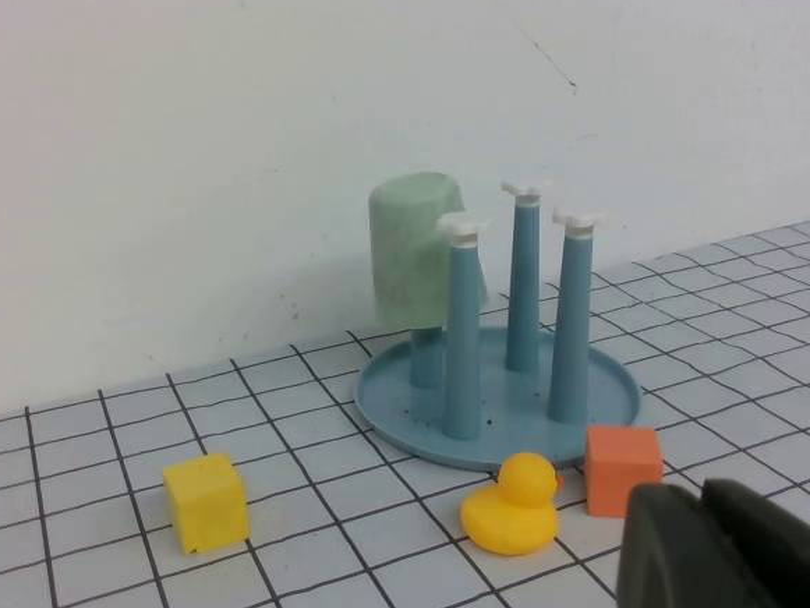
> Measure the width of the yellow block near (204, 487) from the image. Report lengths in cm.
Roughly 3.7 cm.
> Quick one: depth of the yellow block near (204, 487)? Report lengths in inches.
About 16.7 in.
